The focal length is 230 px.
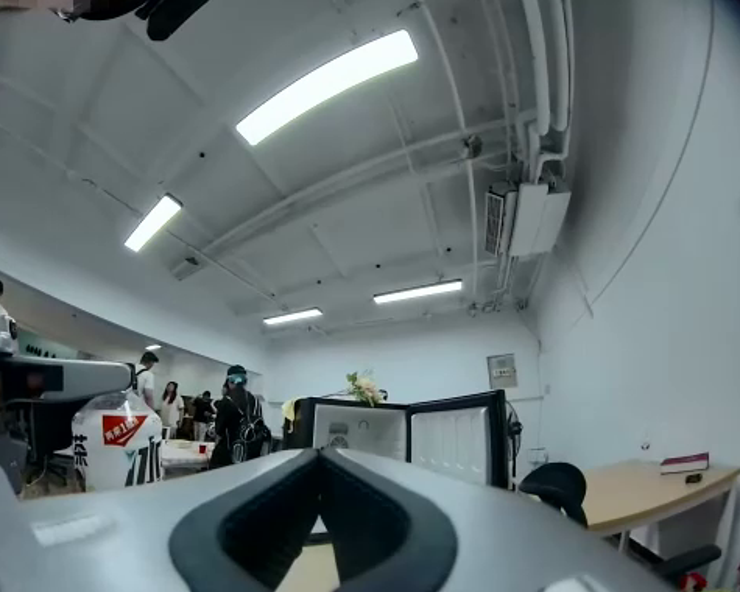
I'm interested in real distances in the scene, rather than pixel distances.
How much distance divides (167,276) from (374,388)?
14.251 ft

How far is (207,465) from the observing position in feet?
4.16

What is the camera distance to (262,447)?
1509 mm

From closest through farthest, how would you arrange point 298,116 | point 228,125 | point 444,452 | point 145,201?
point 444,452 → point 298,116 → point 228,125 → point 145,201

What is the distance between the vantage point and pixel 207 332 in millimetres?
3785

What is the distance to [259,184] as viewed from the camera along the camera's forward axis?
248.8 centimetres

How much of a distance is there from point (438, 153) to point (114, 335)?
566.1 cm

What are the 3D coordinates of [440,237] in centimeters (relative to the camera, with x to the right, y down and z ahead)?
(99.8, -82.9, 338.4)

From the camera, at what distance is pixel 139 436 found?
0.340ft

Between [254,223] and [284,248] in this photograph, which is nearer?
[254,223]

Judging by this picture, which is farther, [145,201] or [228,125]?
[145,201]

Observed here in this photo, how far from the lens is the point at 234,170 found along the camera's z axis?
2.27 m

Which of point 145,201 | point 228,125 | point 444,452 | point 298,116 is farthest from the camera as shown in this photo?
point 145,201

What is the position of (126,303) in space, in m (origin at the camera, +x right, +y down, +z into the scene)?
(-3.726, -0.032, 2.487)

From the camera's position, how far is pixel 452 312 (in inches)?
185.34

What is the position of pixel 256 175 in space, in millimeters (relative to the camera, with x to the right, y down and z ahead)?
(-1222, -1420, 2373)

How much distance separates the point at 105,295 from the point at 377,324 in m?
4.98

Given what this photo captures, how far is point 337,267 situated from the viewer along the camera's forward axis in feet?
12.34

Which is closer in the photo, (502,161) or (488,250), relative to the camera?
(502,161)

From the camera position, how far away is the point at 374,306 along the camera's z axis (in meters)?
4.68

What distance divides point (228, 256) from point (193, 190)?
1.08 m

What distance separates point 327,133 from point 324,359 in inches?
162.17

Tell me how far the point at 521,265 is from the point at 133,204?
5692mm
